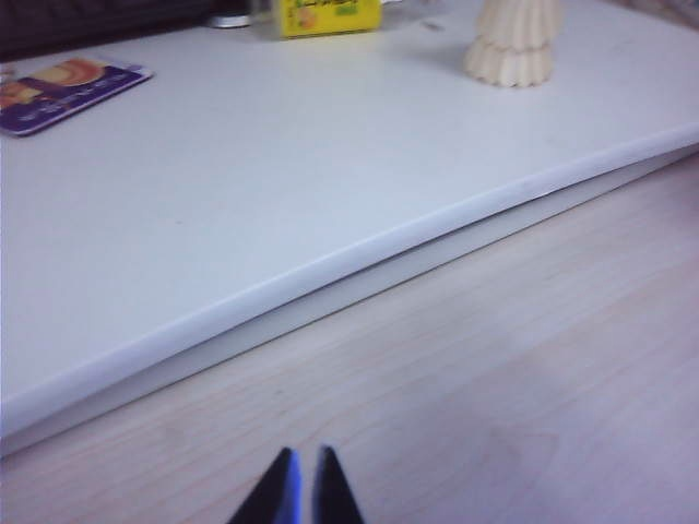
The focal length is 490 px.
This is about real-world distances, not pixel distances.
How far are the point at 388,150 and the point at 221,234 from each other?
11.2cm

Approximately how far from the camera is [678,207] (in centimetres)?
34.6

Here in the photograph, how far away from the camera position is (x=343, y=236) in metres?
0.232

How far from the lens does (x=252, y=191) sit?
257 millimetres

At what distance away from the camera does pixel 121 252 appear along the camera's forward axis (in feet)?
0.727

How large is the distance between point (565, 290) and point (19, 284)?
0.272 m

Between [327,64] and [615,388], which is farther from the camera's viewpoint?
[327,64]

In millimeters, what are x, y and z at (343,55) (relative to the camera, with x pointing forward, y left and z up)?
(392, 12, 164)

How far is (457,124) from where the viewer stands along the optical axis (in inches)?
12.24

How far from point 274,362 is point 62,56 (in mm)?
312

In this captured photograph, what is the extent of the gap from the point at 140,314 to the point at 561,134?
0.255 m

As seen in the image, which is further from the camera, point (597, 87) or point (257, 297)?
point (597, 87)

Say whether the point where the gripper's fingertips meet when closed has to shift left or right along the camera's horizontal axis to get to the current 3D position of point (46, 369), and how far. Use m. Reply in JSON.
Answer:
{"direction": "left", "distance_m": 0.101}

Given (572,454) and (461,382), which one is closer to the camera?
(572,454)

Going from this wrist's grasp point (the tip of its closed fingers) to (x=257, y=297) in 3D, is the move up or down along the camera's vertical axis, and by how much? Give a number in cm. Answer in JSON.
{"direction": "up", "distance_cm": 2.4}

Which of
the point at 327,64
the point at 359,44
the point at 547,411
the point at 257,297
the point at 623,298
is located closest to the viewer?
the point at 257,297

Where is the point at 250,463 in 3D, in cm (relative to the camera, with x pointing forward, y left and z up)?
(21.0, 4.6, -8.4)

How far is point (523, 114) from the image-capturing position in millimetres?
322

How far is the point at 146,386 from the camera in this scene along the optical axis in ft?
0.724

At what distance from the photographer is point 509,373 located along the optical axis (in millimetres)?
245

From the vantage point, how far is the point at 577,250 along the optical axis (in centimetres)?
31.3

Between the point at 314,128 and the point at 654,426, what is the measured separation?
23.9cm

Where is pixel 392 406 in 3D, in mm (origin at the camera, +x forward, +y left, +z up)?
(231, -16, -67)

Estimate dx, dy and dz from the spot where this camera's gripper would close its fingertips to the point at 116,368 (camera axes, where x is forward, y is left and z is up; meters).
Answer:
(0.090, 0.081, -0.001)

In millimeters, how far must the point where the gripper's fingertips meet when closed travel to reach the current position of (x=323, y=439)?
130

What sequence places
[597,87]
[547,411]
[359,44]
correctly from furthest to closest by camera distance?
[359,44]
[597,87]
[547,411]

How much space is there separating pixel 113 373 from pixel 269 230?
0.089 metres
